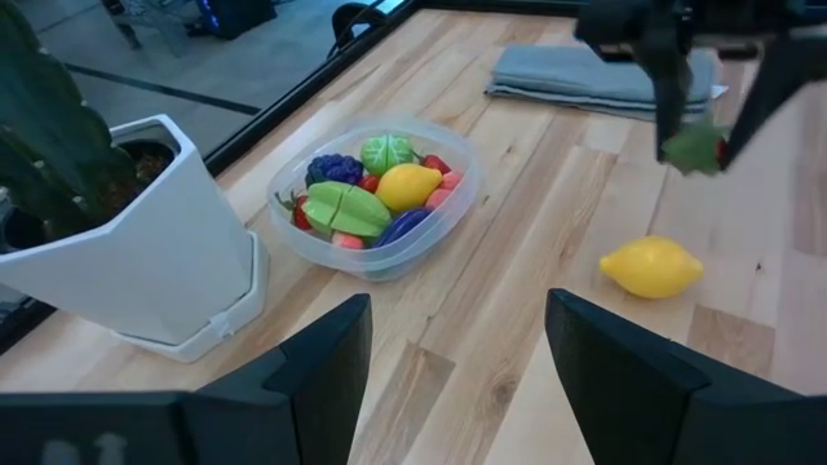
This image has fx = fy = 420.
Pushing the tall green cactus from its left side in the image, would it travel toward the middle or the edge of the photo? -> the middle
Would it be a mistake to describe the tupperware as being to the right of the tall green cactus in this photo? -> no
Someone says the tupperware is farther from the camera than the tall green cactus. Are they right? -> yes
